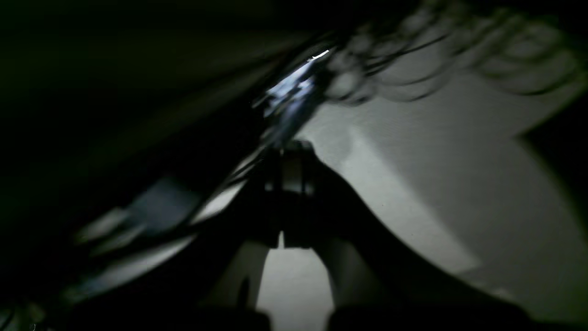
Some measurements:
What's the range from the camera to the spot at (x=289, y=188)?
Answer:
9.1 cm
